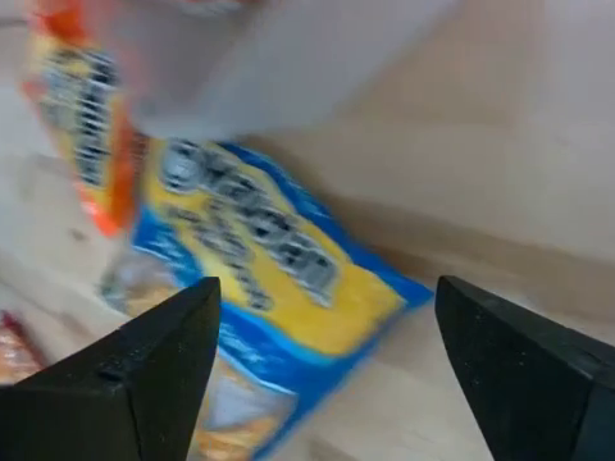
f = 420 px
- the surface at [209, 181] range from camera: 6 in
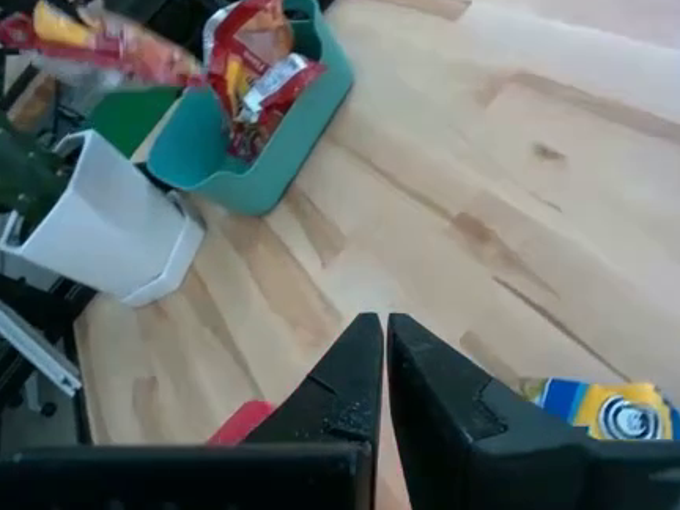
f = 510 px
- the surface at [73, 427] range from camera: 21 in
